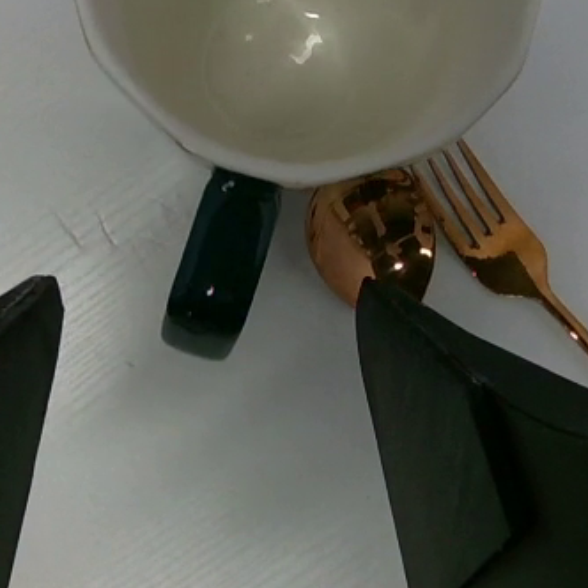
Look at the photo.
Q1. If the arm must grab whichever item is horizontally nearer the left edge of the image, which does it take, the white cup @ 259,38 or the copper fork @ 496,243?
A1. the white cup

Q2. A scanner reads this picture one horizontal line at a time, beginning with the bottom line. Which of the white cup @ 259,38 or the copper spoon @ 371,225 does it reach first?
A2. the copper spoon

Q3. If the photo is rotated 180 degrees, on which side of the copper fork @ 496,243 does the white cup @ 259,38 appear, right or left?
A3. right

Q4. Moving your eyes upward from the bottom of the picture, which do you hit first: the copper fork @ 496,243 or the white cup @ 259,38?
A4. the copper fork

